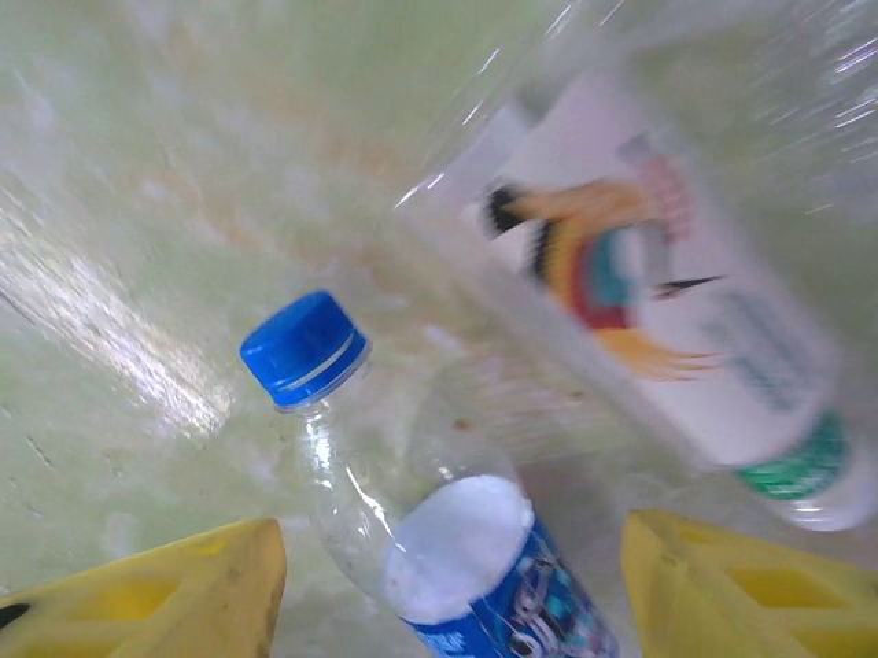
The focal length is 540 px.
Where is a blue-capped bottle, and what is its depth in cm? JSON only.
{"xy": [486, 596], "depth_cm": 15.7}
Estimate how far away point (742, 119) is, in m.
0.182
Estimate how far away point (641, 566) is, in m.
0.085
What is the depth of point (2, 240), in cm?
15.1
